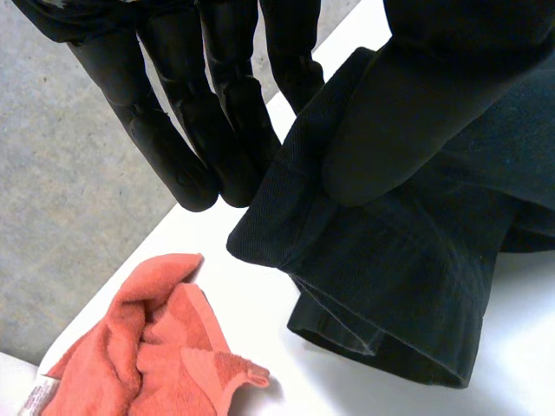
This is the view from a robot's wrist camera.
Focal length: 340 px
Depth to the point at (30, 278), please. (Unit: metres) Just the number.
0.626

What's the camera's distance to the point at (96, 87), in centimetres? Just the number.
59.9

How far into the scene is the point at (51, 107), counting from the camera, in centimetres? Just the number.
57.6

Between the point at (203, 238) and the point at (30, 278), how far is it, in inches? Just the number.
14.5

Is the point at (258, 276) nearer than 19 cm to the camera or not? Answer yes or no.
no

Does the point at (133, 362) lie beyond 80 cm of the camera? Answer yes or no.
no

